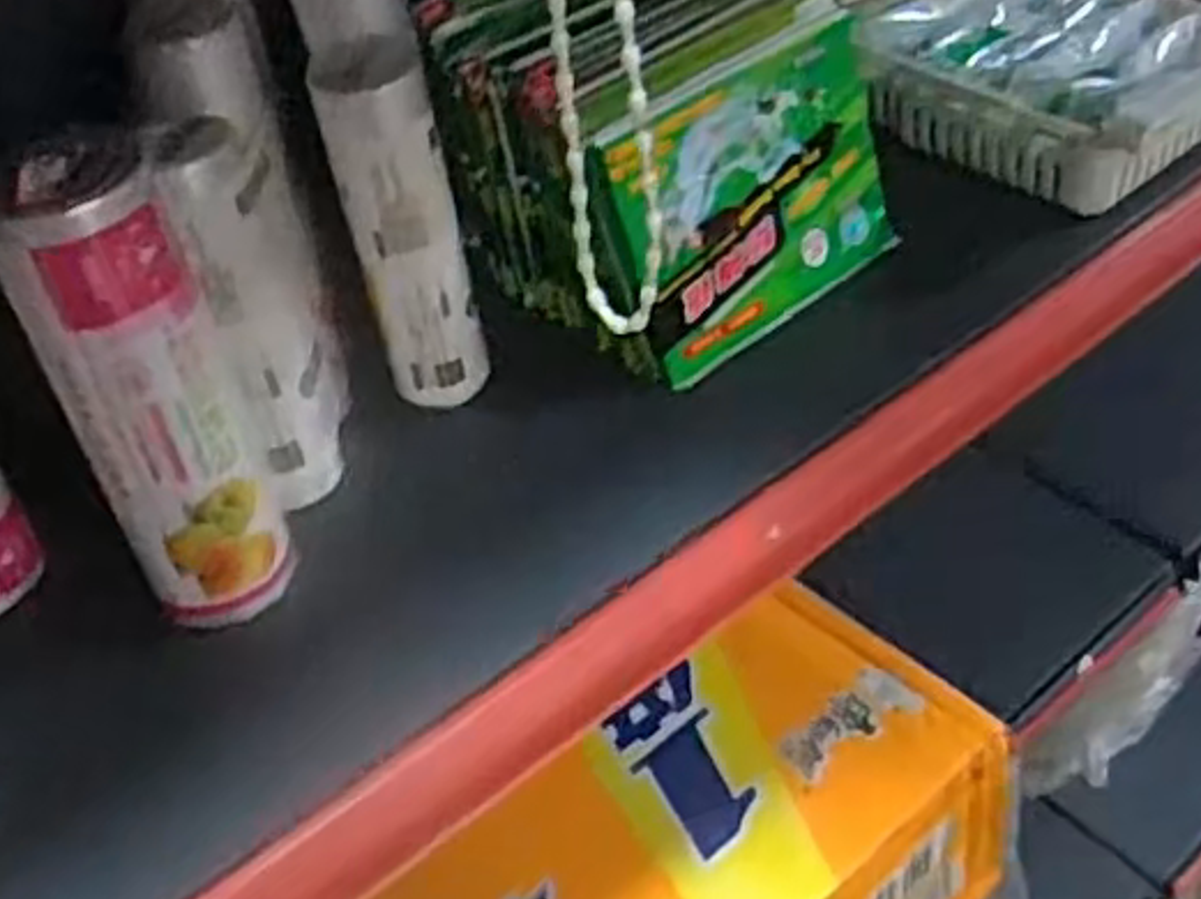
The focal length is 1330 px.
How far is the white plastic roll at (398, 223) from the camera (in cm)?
58.6
